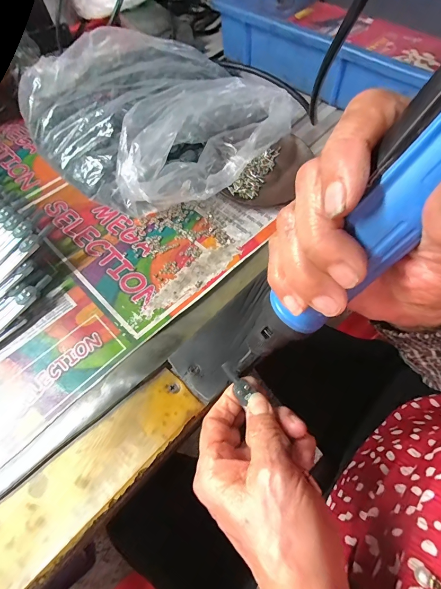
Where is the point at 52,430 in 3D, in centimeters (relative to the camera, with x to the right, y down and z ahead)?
(-12.3, 9.9, 23.6)

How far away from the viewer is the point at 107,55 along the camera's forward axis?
1.238ft

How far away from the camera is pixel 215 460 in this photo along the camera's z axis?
200mm

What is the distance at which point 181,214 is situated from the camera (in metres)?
0.343

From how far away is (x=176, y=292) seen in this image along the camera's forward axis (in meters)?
0.294

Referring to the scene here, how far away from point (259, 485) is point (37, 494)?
0.512ft

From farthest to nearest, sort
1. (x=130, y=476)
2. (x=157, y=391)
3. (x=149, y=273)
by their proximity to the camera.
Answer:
(x=149, y=273)
(x=157, y=391)
(x=130, y=476)

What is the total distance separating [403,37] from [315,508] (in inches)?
27.26

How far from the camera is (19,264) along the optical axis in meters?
0.283

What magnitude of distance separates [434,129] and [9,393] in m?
0.306

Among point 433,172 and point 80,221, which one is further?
point 80,221

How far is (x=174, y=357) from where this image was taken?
25.6cm

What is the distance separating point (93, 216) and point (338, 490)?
373 millimetres

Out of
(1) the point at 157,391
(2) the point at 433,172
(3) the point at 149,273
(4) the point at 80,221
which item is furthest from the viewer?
(4) the point at 80,221

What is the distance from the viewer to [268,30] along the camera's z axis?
420 mm

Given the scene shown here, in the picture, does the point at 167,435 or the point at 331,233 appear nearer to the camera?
the point at 331,233

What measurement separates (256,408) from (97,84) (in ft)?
1.282

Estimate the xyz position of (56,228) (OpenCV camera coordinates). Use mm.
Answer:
(-172, -69, 339)

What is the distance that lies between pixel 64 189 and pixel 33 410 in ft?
0.802

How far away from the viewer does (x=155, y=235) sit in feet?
1.082

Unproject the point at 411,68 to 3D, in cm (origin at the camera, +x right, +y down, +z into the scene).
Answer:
(20.1, -23.7, 33.8)

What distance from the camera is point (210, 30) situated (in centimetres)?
54.4

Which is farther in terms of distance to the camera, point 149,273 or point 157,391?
point 149,273
